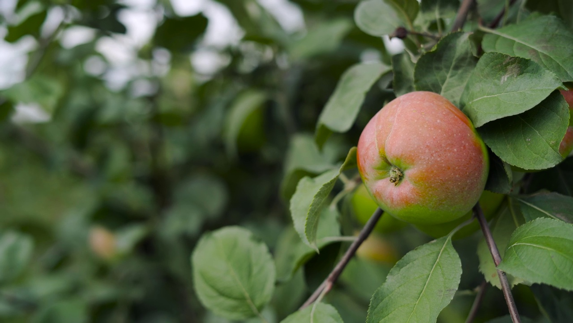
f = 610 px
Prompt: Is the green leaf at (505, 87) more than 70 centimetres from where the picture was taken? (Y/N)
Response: N

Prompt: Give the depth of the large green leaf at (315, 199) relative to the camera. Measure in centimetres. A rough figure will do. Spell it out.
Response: Thirty-three centimetres

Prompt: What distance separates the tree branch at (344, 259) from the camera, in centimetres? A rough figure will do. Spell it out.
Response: Thirty-six centimetres

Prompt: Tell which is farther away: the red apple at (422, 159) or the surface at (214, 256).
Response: The surface at (214, 256)

